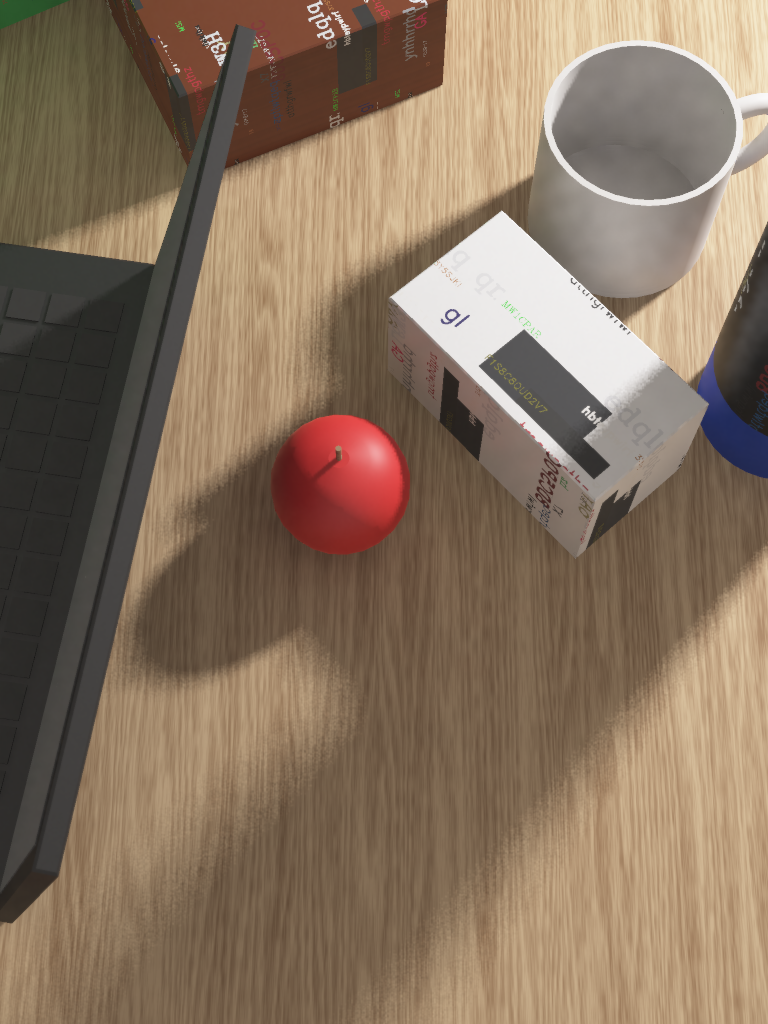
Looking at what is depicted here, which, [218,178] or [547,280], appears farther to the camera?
[547,280]

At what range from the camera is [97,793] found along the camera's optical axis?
2.136 ft

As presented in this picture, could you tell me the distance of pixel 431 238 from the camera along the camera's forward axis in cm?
75.5

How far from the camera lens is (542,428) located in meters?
0.640

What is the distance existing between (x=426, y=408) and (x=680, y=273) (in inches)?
5.61

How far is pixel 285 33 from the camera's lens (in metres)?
0.718

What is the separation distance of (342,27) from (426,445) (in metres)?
0.202

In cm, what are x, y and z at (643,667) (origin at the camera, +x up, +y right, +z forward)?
(-6.9, 11.5, 67.3)

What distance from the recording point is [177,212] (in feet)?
2.055

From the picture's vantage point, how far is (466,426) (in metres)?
0.691

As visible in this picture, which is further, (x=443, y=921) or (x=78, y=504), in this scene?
(x=78, y=504)

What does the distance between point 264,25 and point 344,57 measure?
4.1 cm

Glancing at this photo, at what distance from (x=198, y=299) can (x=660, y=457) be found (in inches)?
9.45

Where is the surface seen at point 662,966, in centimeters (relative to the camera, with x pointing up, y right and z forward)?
(-18.7, 11.4, 62.5)

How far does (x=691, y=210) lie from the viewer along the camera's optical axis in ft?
2.234

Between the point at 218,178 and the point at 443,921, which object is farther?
the point at 443,921

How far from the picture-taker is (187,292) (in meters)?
0.522

